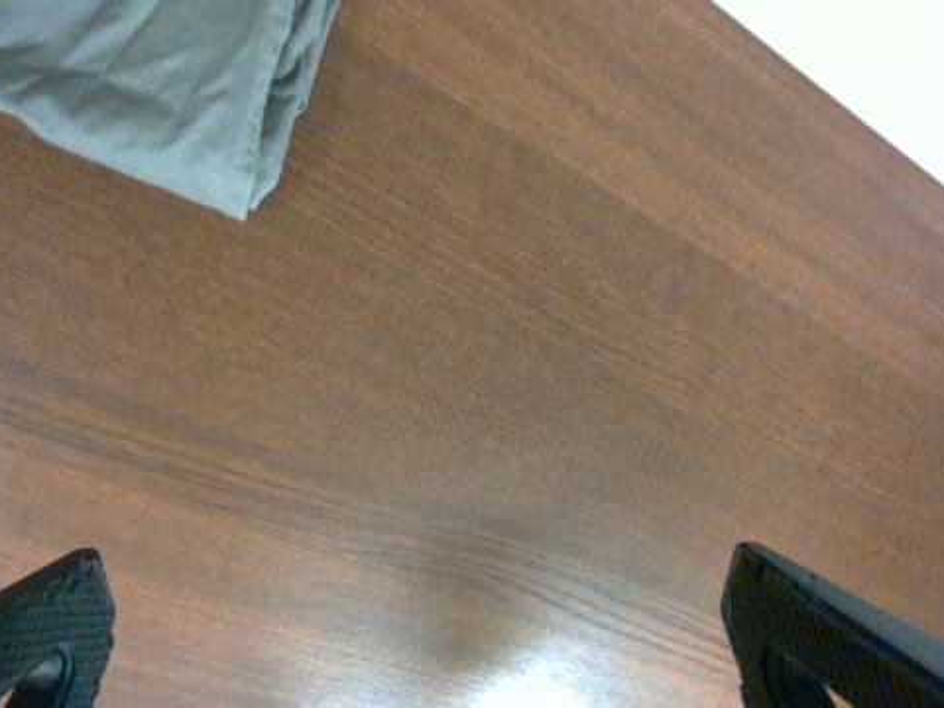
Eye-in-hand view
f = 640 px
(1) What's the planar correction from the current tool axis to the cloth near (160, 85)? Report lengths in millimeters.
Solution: left 125 millimetres, up 55 millimetres
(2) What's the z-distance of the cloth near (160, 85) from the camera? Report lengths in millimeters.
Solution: 301 millimetres
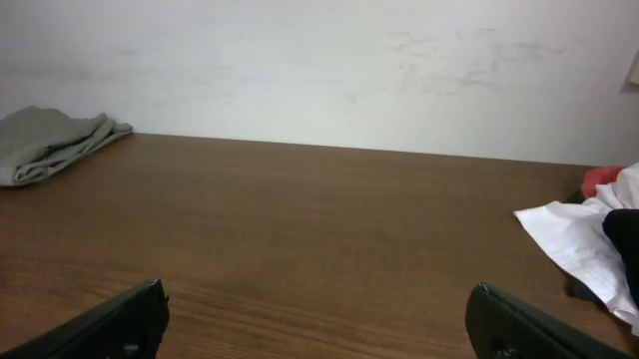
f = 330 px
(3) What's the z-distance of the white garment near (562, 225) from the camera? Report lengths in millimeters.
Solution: 390 millimetres
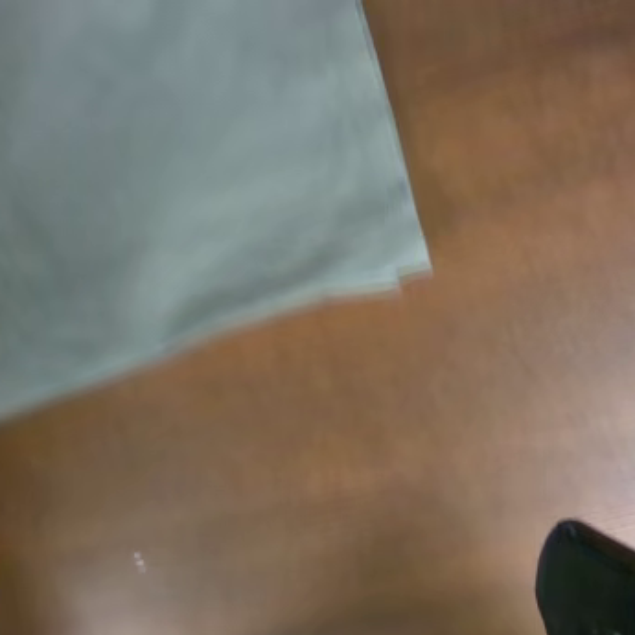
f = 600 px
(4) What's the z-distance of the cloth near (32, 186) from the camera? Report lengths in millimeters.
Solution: 377 millimetres
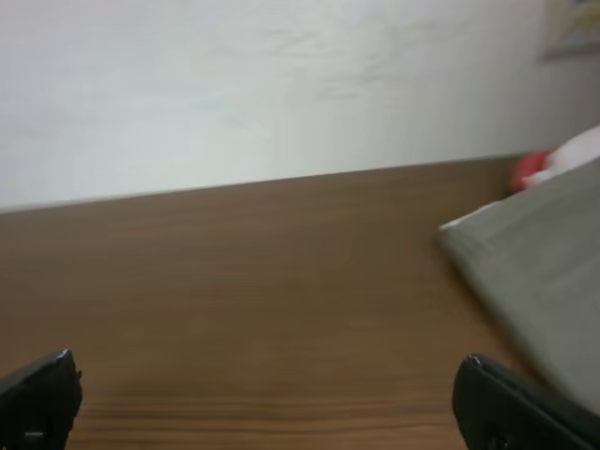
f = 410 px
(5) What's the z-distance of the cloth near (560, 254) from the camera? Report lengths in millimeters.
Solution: 337 millimetres
